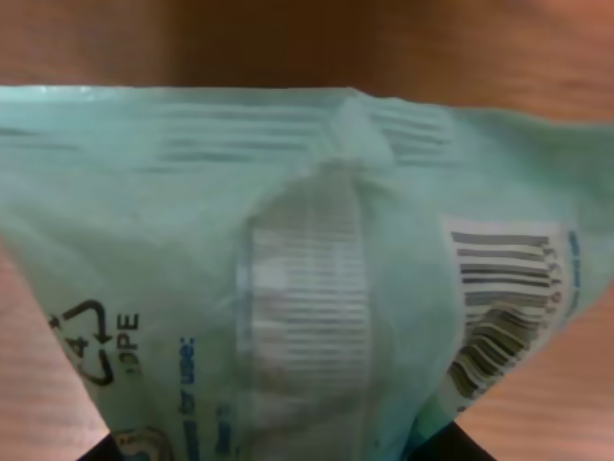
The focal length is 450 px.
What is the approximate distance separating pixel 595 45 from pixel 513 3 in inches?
1.38

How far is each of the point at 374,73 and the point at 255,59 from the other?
38 millimetres

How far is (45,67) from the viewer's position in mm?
124

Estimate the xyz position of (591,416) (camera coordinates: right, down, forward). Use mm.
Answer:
(134, 88, 213)

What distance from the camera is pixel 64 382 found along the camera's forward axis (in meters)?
0.157

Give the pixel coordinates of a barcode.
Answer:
(503, 301)

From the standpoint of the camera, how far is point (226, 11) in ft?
0.422

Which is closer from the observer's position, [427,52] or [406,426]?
[406,426]

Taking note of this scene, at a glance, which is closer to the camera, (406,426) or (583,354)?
(406,426)

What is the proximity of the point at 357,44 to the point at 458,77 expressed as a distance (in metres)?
0.037

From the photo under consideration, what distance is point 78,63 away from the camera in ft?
0.410

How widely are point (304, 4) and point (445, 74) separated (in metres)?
0.051

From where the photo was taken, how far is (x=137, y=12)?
124 millimetres

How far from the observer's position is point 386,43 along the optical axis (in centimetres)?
14.0

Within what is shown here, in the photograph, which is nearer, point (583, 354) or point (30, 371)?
point (30, 371)

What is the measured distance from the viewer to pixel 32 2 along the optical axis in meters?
0.118

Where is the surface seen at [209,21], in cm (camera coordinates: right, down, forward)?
(-2.9, -6.2, 12.8)

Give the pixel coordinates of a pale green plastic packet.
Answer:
(259, 253)

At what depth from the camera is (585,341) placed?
0.197m
